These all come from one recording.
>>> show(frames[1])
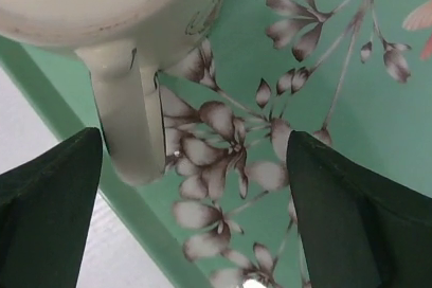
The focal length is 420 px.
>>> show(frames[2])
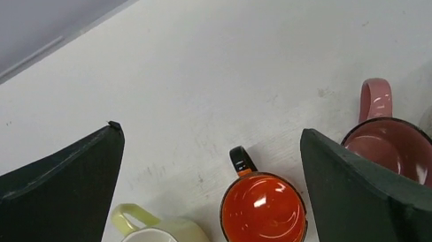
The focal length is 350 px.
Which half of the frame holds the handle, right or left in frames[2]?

Right.

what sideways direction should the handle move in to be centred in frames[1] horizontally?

Right.

